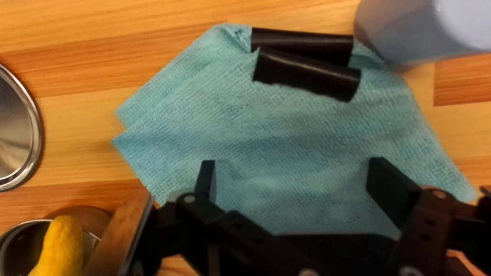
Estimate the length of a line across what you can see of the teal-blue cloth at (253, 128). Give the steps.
Real size: about 19.0 cm
Endpoints: (119, 107), (449, 159)
Apparent size = sqrt((449 - 119)^2 + (159 - 107)^2) = 334 px
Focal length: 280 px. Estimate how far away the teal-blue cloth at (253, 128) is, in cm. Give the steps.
Distance from the camera = focal length * real size / apparent size = 280 * 19.0 / 334 = 15.9 cm
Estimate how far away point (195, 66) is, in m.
0.16
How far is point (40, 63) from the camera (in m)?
0.18
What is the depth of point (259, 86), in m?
0.15
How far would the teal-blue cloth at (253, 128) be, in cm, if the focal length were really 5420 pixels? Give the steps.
Distance from the camera = focal length * real size / apparent size = 5420 * 19.0 / 334 = 308.3 cm
